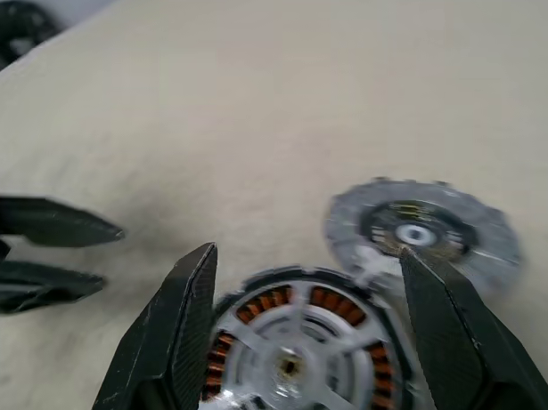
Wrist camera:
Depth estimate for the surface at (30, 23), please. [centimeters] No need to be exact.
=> Approx. 84 centimeters
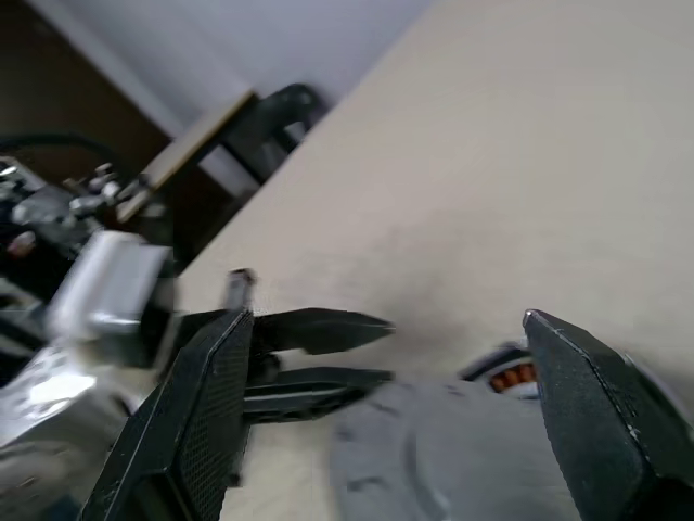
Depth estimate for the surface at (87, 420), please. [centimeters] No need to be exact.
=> Approx. 18 centimeters
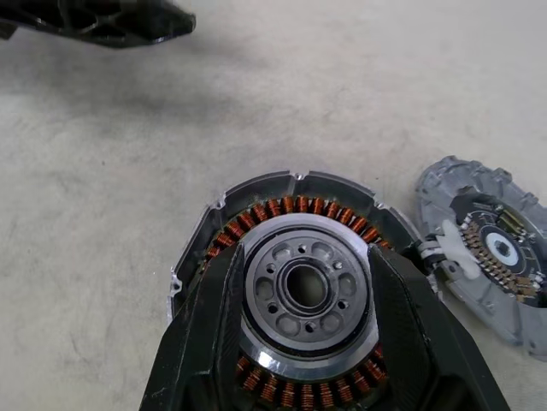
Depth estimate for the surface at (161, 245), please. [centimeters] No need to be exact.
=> Approx. 13 centimeters
